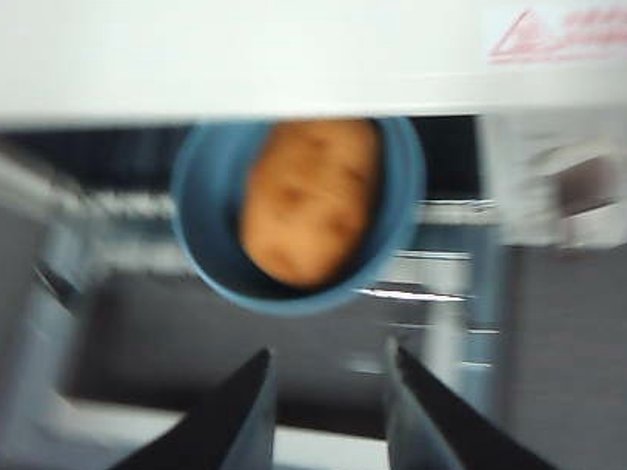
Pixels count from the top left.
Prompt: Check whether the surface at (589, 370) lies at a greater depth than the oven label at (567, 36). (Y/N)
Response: Y.

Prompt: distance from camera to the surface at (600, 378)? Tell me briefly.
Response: Somewhere near 391 millimeters.

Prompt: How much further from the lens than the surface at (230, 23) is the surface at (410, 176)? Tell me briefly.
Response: It's 47 millimeters deeper.

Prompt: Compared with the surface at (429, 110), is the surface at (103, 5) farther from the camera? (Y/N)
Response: Y.

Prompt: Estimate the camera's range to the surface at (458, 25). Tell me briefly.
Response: 245 millimeters, roughly.

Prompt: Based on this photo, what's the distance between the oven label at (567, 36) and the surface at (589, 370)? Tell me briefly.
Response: Just about 227 millimeters.

